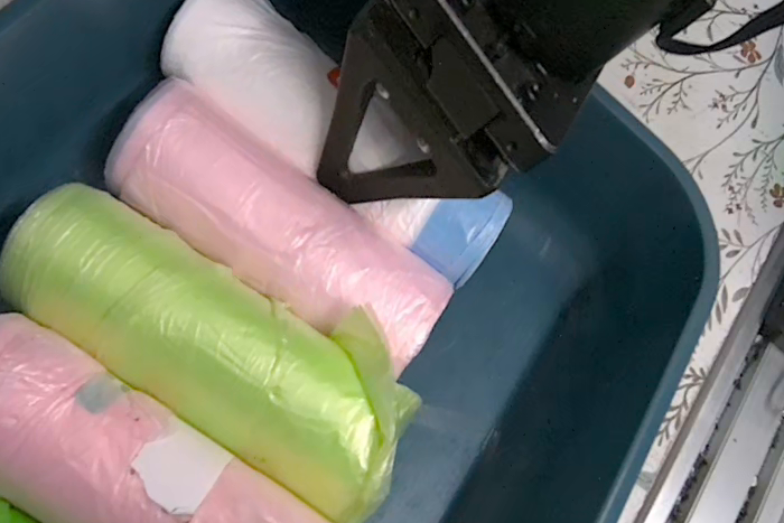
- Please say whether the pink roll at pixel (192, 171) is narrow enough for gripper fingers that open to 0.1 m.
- yep
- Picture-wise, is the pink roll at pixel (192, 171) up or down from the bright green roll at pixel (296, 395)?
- up
